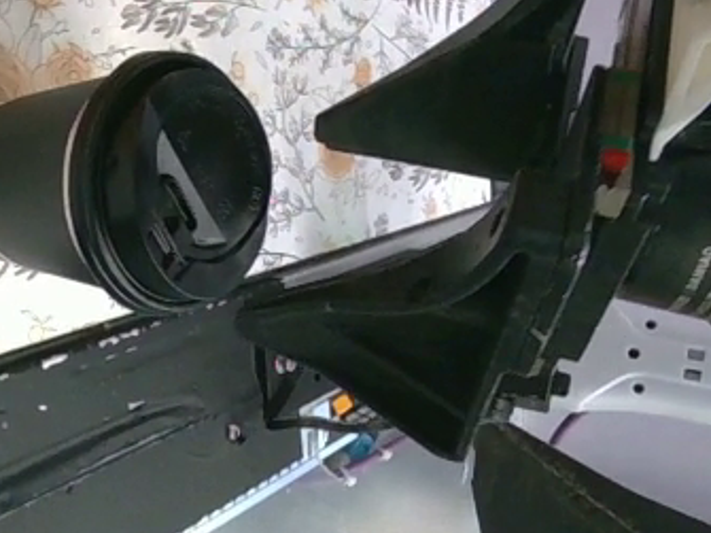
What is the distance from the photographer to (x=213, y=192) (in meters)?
0.305

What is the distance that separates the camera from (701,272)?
0.805 ft

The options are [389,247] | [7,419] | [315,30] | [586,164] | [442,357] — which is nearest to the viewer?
[586,164]

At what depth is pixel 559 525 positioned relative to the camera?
112mm

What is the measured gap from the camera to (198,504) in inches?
19.43

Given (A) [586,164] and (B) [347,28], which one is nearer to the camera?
(A) [586,164]

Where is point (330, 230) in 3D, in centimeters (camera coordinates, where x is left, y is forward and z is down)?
(1.8, 59.2, -2.3)

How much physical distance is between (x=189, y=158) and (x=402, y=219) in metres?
0.388

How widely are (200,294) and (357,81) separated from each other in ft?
1.088

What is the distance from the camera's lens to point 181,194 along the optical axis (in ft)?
0.958

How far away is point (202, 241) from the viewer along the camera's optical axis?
11.89 inches

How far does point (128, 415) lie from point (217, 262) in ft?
0.551

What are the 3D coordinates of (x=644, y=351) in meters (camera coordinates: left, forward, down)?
(-0.148, 0.495, 0.045)

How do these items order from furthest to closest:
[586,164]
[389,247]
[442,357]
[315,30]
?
[389,247] > [315,30] > [442,357] > [586,164]

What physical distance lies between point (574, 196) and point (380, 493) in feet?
1.633

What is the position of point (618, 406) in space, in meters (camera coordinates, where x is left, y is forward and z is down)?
(-0.135, 0.491, 0.073)

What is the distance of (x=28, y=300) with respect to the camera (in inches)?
15.40

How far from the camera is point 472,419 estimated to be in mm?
251

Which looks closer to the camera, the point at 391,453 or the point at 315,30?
the point at 315,30

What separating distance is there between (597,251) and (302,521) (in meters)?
0.401

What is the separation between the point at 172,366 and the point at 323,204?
0.532 ft

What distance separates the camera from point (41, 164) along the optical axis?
11.52 inches

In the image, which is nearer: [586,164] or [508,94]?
[586,164]
